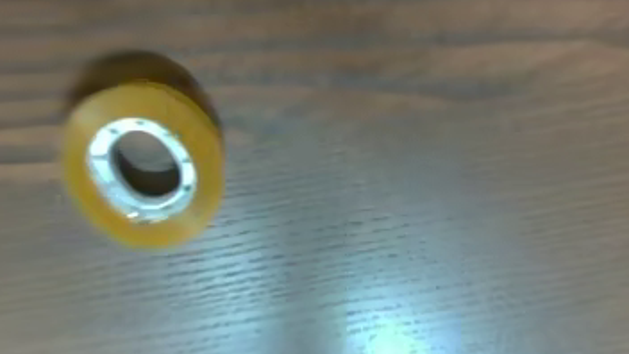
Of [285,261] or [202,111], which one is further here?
[285,261]

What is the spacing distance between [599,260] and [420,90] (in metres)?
0.109

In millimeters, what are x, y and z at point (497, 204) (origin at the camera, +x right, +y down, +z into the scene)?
(73, 11, 234)

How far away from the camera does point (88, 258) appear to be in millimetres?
217

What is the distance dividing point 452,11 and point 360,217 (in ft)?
0.266

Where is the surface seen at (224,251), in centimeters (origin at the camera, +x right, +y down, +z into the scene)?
(-3.5, 2.9, 22.4)

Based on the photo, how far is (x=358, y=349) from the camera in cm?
24.3

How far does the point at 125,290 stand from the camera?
8.76 inches

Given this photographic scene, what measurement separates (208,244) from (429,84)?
0.335 ft

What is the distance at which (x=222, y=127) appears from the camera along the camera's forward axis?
21.1 cm

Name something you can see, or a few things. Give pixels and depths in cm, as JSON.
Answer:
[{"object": "tape roll", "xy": [143, 174], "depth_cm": 21.1}]

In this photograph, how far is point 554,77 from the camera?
22.2cm

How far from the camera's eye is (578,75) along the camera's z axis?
22.4 centimetres

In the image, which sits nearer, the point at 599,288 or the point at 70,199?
the point at 70,199

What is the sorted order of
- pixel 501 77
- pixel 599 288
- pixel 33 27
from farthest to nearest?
pixel 599 288, pixel 501 77, pixel 33 27

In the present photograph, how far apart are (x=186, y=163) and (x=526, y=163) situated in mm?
130

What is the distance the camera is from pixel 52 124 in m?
0.203

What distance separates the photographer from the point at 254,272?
228 millimetres
